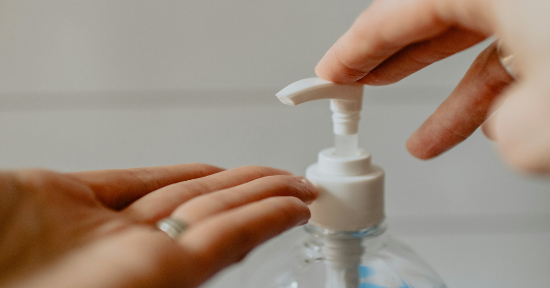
The camera is separated from the silver ring near column 506, row 60 by 19.1cm.
The direct distance between pixel column 342, row 111 and the silver ring near column 506, row 60 works out to 6.7cm.
The pump nozzle spout lies at roughly 20.4cm from the camera.
Judging by eye, the white bottle cap is 20.9cm from the camera.
In this image, the depth of pixel column 342, row 111 is roughly 20.4cm.
Behind pixel column 79, row 190, at a greater camera distance, sits pixel column 351, row 131, by 3.0cm.
From where the picture was taken, pixel column 321, row 214 is about 21.3cm away.
